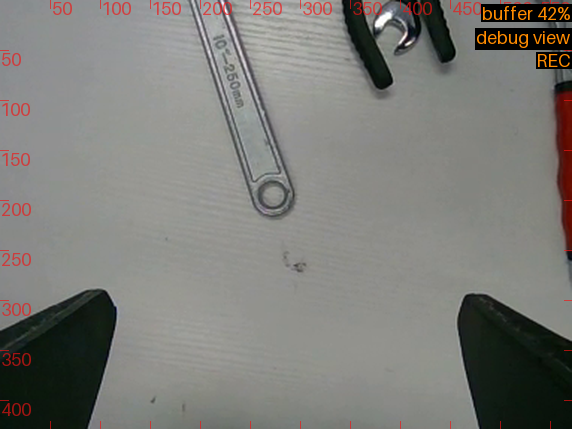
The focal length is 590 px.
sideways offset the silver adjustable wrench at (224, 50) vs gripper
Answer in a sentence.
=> Centering the tool tip on the silver adjustable wrench at (224, 50) calls for a sideways translation of 4.4 cm to the left.
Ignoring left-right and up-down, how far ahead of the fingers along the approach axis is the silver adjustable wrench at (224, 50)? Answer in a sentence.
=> In the gripper's forward direction, the gap from the tips to the silver adjustable wrench at (224, 50) measures 22.5 cm.
